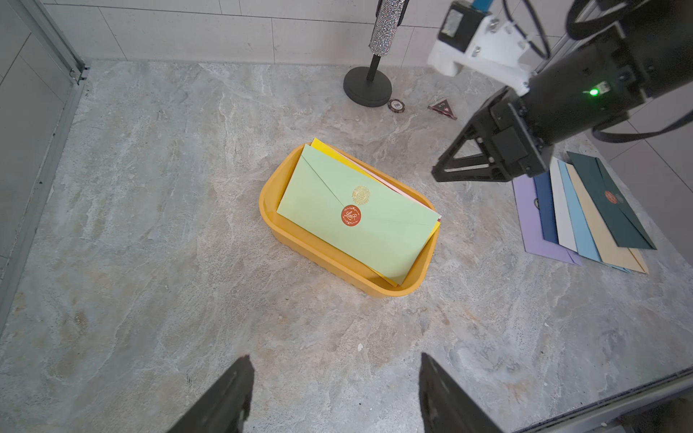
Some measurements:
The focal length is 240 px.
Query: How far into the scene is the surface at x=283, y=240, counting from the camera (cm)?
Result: 33.6cm.
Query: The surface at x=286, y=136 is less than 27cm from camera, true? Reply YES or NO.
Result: NO.
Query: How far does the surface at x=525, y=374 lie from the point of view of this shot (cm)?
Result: 33.5cm.
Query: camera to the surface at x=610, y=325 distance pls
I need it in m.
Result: 0.386m.
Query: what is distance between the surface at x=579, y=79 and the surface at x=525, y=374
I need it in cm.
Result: 34.1cm.
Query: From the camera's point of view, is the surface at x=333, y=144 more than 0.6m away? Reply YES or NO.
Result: NO.
